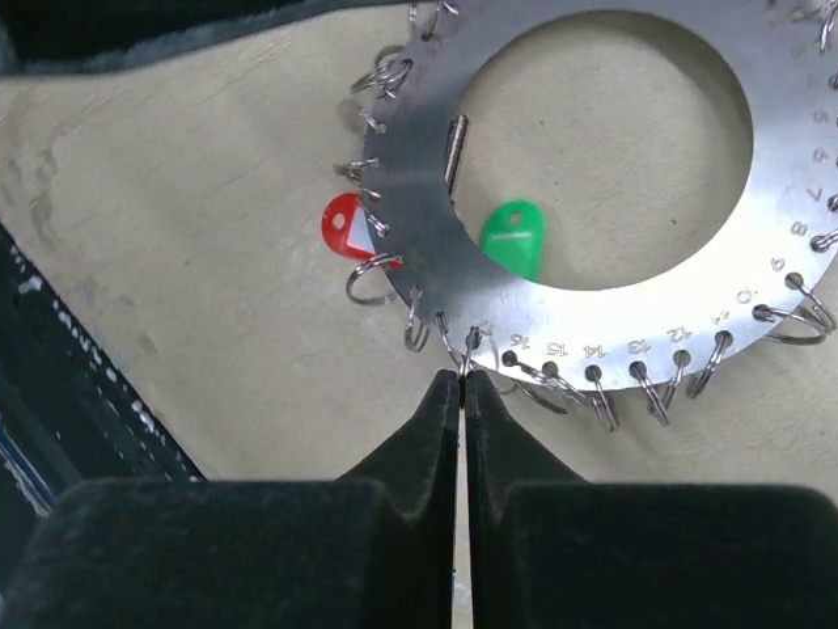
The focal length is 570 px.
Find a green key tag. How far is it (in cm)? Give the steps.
Pixel: (510, 235)
Endpoints: (504, 266), (534, 205)
Apparent size = sqrt((534 - 504)^2 + (266 - 205)^2) = 68 px
Physical size: about 2.2 cm
Depth = focal length * physical size / apparent size = 570 * 2.2 / 68 = 18.4 cm
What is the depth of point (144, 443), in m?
0.225
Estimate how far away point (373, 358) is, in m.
0.203
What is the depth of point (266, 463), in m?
0.217
